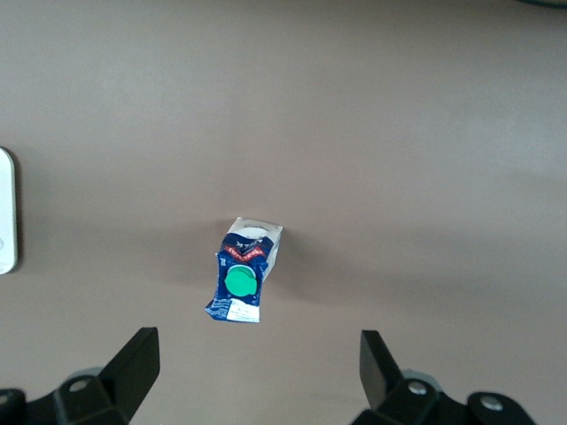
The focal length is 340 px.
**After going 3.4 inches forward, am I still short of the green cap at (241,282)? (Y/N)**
Y

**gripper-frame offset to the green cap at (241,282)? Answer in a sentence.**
Using the gripper's own axes, the move from the fingertips to the green cap at (241,282) is 35 millimeters left, 40 millimeters down and 207 millimeters forward.

